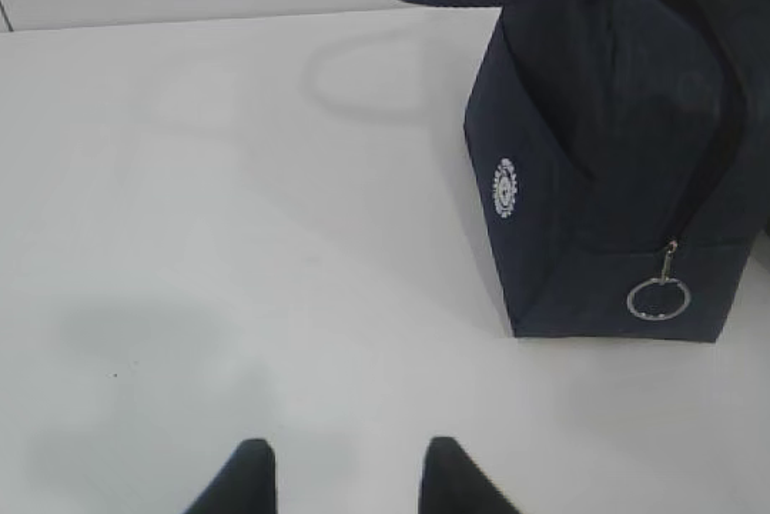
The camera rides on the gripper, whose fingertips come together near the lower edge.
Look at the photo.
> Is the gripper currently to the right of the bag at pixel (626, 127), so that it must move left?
no
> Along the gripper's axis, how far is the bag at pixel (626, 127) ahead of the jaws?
About 22.7 centimetres along the axis.
